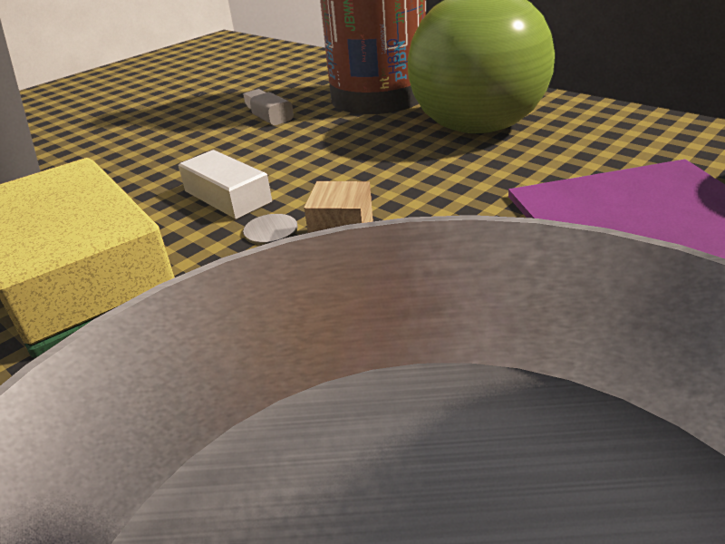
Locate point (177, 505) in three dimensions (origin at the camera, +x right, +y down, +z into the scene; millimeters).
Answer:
(-51, 64, 167)

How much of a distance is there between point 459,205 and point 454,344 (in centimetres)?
11.2

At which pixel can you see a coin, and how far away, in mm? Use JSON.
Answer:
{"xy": [270, 228], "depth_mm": 290}

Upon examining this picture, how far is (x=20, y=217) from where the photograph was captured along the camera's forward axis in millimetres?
248

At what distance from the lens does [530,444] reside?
0.174 m

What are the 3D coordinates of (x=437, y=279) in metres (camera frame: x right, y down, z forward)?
(0.025, 0.003, 0.202)

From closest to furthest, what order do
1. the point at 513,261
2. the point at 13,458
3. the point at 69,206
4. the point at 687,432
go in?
1. the point at 13,458
2. the point at 687,432
3. the point at 513,261
4. the point at 69,206

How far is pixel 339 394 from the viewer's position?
196mm

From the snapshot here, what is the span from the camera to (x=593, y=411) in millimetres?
182

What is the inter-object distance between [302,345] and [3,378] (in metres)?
0.114

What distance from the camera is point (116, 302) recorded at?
0.237m

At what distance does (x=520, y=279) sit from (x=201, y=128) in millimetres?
285

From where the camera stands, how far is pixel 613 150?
0.334 m

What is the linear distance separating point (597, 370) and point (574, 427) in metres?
0.021

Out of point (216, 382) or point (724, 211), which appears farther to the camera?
point (724, 211)

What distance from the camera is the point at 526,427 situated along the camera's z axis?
0.179m

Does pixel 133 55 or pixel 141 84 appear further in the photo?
pixel 133 55

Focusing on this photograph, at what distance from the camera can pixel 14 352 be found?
233mm

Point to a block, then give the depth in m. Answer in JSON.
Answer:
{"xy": [226, 183], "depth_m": 0.298}
